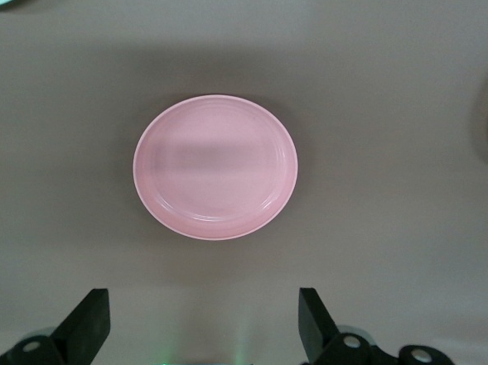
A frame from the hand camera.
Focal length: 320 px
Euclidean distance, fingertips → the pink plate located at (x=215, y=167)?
0.258 m.
